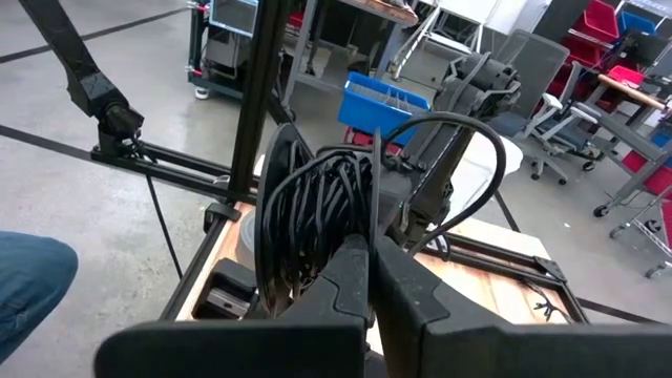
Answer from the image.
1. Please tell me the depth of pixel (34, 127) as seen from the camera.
173.2 cm.
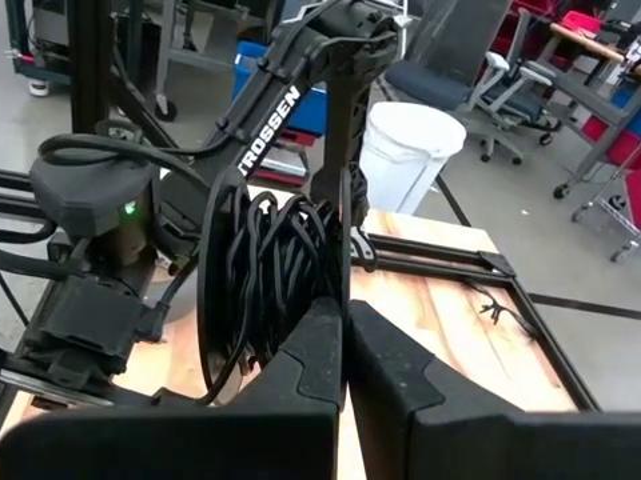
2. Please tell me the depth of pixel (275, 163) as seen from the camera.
222.0 cm.
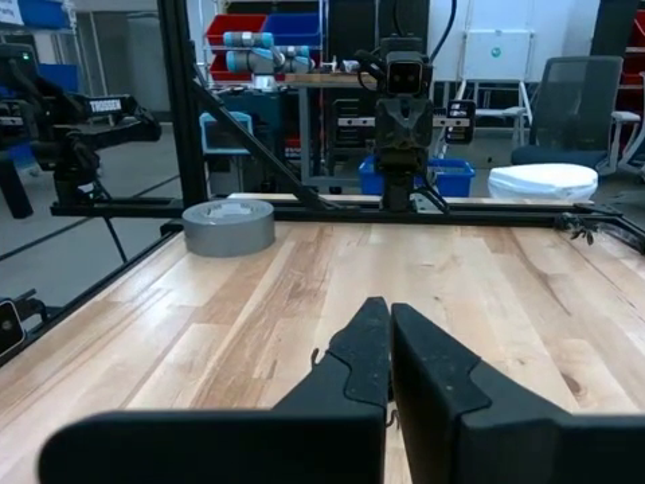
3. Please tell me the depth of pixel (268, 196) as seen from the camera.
87.3 cm.
